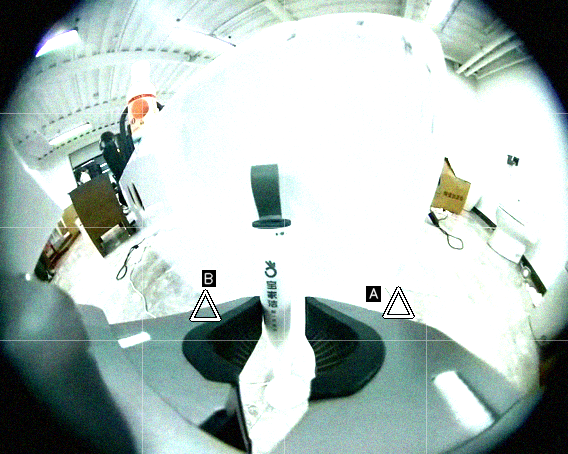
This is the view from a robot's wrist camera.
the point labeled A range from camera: 398 millimeters
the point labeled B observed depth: 465 millimeters
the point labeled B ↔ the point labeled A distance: 791 millimeters
